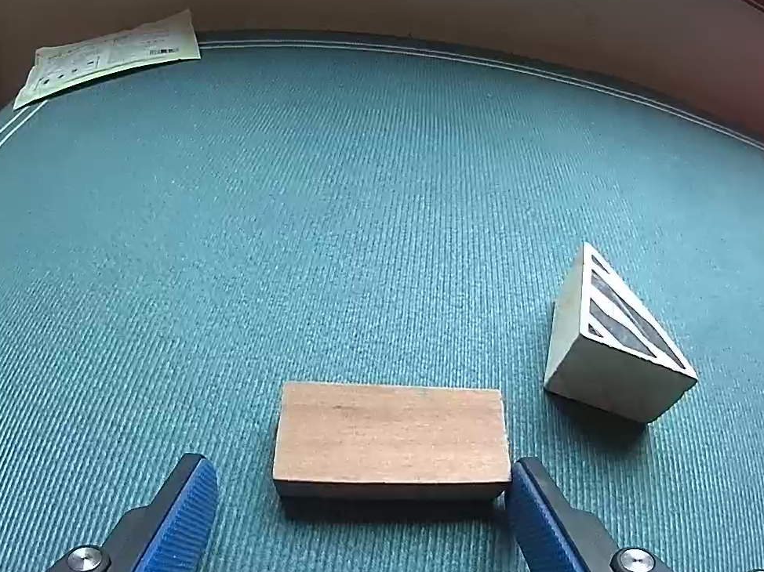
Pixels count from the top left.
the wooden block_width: 3.0 centimeters
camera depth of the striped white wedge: 11.8 centimeters
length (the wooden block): 5.9 centimeters
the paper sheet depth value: 28.6 centimeters
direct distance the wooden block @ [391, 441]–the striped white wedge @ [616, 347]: 6.6 centimeters
